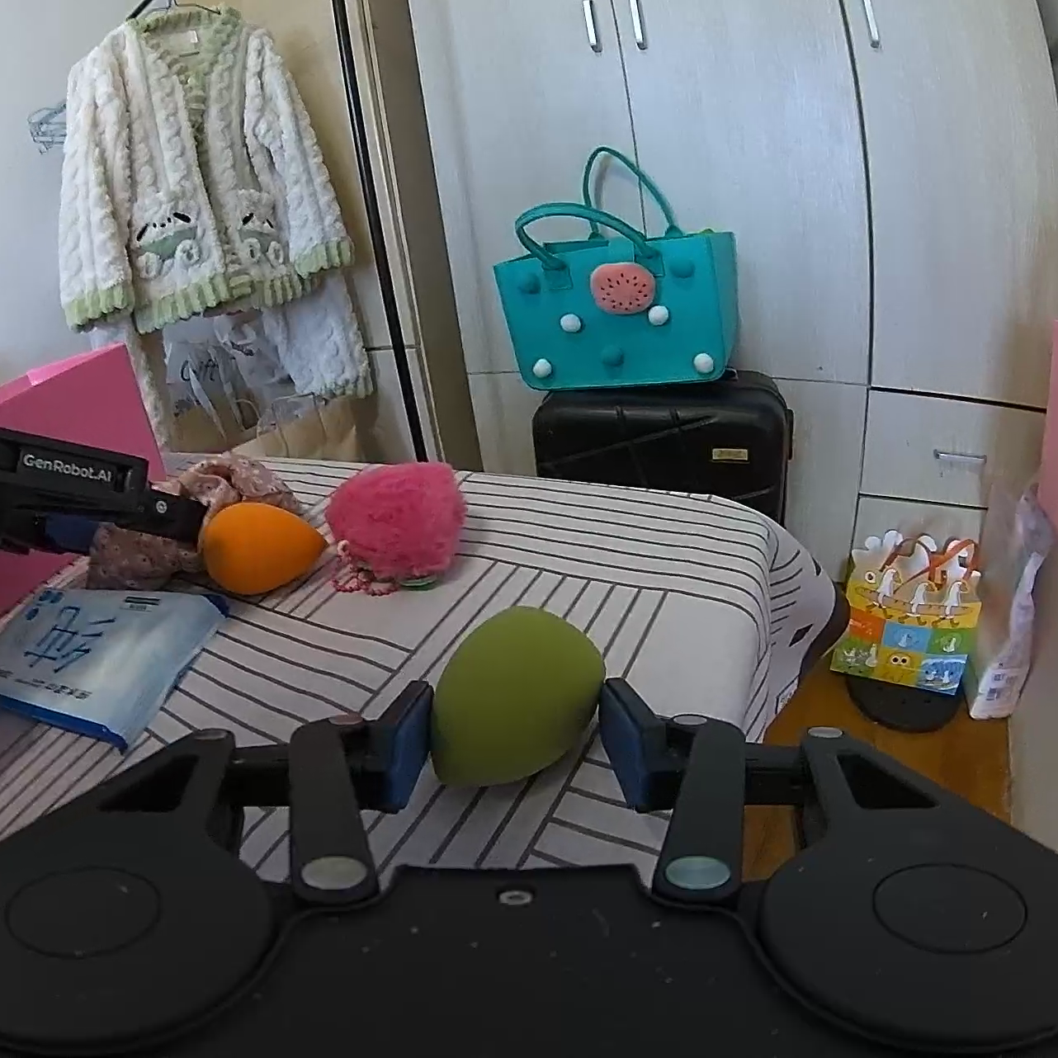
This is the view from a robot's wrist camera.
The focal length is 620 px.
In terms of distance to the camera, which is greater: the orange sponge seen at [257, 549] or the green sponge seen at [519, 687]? orange sponge
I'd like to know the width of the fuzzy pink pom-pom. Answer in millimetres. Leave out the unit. 55
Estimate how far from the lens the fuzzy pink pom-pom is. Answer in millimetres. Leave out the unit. 231
